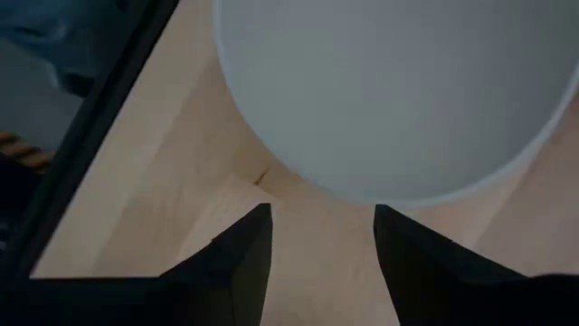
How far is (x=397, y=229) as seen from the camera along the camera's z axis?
0.266 ft

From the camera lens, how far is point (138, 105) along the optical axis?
0.18m

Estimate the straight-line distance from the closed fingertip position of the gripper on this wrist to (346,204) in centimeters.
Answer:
9.1

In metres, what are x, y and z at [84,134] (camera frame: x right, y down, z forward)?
(-0.130, -0.018, 0.183)

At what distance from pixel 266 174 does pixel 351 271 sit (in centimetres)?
8.9

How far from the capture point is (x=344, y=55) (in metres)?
0.18

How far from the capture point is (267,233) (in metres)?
0.09

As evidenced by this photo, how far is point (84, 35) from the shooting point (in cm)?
18.2

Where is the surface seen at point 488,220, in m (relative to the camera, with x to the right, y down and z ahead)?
(0.136, 0.039, 0.202)

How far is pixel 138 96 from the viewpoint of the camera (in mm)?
180

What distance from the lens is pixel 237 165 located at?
0.621 ft

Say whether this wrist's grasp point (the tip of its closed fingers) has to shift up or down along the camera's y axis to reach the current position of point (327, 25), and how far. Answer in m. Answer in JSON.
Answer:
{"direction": "up", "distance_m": 0.103}

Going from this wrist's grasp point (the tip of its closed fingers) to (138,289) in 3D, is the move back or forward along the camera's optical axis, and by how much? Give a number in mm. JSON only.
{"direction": "back", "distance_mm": 73}

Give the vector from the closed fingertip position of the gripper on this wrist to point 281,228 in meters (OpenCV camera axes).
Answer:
(-0.017, 0.025, 0.087)

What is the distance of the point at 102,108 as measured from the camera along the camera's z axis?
7.19 inches

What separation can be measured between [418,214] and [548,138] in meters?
0.10

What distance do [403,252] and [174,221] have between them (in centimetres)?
15.7

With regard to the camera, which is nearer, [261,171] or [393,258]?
[393,258]

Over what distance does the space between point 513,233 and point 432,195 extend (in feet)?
0.41

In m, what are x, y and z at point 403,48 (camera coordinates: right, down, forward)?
(0.070, -0.072, 0.183)

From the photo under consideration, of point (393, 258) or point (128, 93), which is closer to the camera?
point (393, 258)

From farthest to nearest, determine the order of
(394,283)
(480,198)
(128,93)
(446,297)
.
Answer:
(480,198) > (128,93) > (394,283) > (446,297)

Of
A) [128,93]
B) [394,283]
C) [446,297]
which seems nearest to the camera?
[446,297]

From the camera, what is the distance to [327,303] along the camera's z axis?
0.20 metres

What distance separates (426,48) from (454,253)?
15.6cm

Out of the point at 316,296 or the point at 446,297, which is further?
the point at 316,296

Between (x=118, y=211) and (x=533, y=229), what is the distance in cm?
28.3
